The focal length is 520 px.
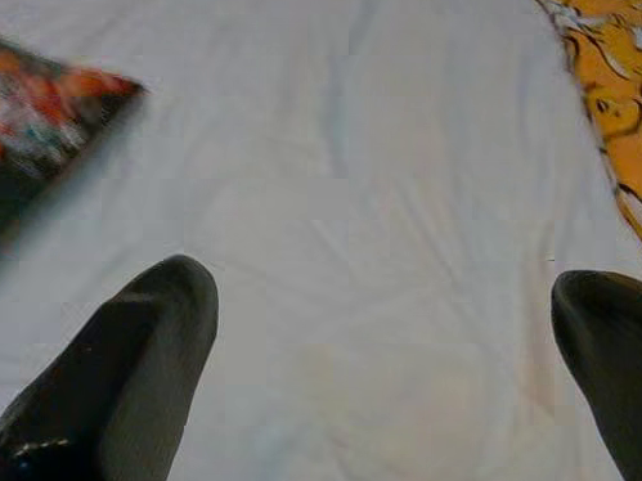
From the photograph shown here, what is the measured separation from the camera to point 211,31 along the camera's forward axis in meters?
0.46

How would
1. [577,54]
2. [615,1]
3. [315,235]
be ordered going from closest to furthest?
[315,235] → [577,54] → [615,1]

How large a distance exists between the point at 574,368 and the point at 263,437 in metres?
0.18

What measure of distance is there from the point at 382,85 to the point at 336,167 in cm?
14.0

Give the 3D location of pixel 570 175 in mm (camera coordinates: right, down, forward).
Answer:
(218, -57, 445)

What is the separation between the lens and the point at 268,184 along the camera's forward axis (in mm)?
346

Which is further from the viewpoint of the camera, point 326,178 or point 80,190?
point 326,178

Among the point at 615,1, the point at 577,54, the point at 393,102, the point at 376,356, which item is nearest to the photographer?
the point at 376,356

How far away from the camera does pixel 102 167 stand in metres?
0.32

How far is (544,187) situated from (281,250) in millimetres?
244

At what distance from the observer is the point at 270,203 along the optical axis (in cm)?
33.4

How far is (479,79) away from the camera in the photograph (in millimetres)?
533

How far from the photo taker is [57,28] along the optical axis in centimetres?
40.2

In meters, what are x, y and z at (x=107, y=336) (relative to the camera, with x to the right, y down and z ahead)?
(-0.028, 0.013, 0.071)

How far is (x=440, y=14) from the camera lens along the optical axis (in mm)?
628

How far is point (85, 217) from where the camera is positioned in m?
0.29

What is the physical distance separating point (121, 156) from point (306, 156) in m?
0.12

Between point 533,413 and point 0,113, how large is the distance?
345 millimetres

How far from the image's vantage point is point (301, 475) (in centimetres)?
23.8

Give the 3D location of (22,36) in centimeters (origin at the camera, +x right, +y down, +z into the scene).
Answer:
(-21.2, -14.6, 38.3)

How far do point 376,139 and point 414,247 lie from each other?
0.11m

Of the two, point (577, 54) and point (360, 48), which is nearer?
point (360, 48)

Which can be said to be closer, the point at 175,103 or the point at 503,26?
the point at 175,103
